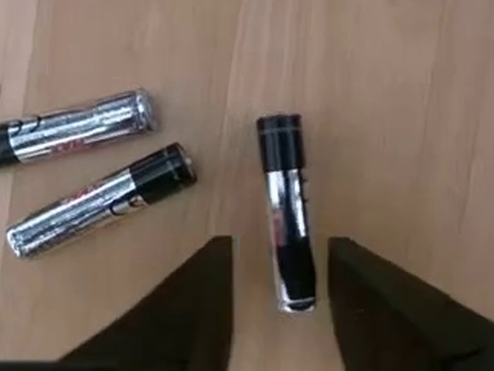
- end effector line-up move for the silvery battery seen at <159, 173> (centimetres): left 2.9, up 1.7
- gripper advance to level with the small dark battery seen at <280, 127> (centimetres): 1.0
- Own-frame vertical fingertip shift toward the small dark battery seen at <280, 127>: up
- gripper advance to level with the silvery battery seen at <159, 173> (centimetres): 0.7
